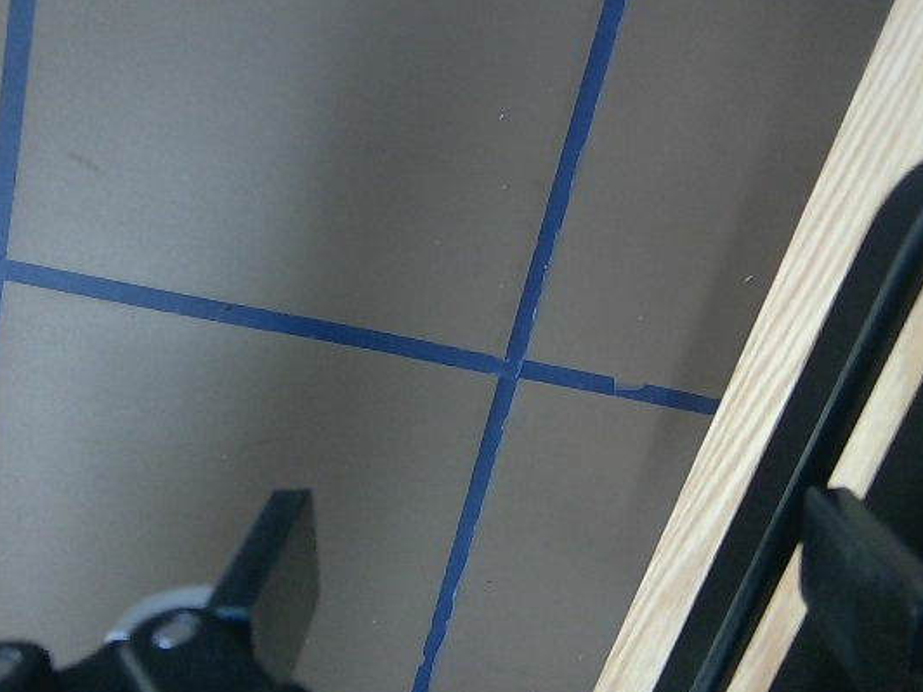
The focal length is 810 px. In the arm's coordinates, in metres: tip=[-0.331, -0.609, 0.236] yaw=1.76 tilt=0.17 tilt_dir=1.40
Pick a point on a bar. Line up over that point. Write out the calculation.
Bar: pixel (797, 488)
Where the gripper would land: (454, 267)
Offset right in the image ≈ 0.036 m
Offset up in the image ≈ 0.014 m (measured parallel to the ground, though from here the point appears below the landing spot)
Image right, in the arm's axes = (cos(yaw), sin(yaw)) = (cos(1.76), sin(1.76)) = (-0.188, 0.982)
Image up, in the arm's axes = (-sin(yaw), cos(yaw)) = (-0.982, -0.188)
Move = offset right × image right + offset up × image up = 0.036 × (-0.188, 0.982) + 0.014 × (-0.982, -0.188) = (-0.021, 0.033) m
Goal = tip + move = (-0.331, -0.609) + (-0.021, 0.033) = (-0.352, -0.576) m
Length of the move = √((-0.021)² + 0.033²) = 0.039 m
Lined up before the move (within 0.02 m)? 0.039 ≥ 0.02, so no
